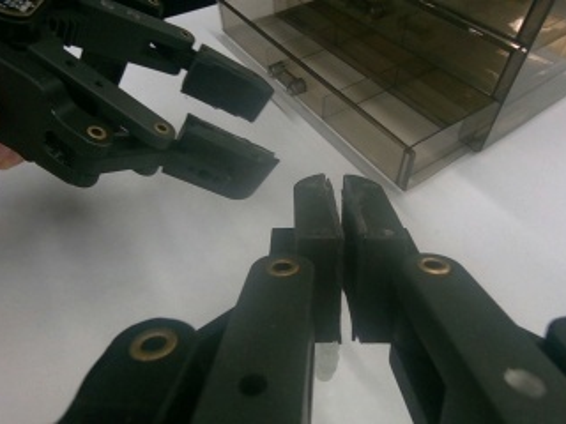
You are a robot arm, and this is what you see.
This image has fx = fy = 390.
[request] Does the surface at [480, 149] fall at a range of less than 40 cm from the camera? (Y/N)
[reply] Y.
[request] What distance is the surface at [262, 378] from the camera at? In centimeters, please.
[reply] 5.1 cm.
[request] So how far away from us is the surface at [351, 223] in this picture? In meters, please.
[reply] 0.090 m.
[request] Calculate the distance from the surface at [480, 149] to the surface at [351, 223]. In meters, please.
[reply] 0.186 m.
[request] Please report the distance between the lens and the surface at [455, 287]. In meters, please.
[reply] 0.065 m.
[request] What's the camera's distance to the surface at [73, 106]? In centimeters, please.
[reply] 12.3 cm.
